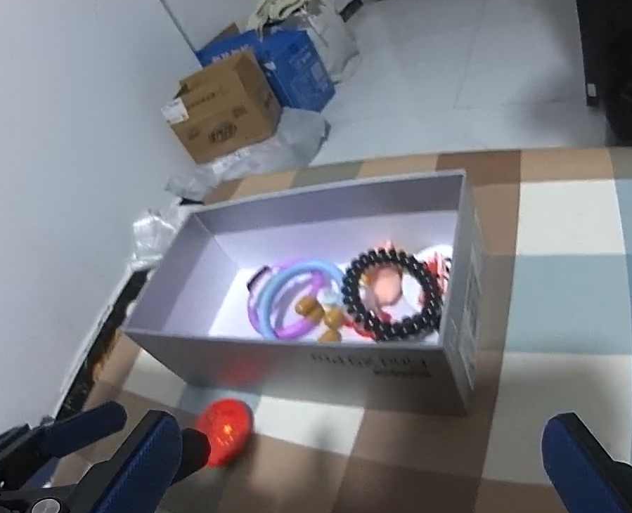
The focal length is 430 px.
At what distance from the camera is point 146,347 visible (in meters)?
0.24

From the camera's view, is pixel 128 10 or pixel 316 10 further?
pixel 316 10

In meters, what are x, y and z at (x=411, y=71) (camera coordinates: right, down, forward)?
(0.322, -0.661, 1.410)

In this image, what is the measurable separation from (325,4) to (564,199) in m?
1.49

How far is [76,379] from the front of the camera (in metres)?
0.96

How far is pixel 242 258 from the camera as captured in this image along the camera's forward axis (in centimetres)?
31.2

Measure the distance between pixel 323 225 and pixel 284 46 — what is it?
1.20 meters

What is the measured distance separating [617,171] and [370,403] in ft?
0.71

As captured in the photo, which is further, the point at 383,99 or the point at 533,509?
the point at 383,99

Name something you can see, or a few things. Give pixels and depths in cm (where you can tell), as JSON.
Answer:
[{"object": "grey open box", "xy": [282, 357], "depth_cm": 18.3}, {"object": "black bead bracelet", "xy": [395, 294]}]

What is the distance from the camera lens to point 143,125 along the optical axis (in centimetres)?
116.1

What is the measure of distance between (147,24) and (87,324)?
2.918 feet

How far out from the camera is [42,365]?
2.968ft

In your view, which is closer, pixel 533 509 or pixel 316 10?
pixel 533 509

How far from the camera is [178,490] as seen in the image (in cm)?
21.7

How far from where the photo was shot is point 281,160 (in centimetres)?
115.1

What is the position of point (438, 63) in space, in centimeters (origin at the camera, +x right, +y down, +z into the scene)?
(41.0, -68.6, 137.3)

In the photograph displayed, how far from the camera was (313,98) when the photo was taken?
1.40 m
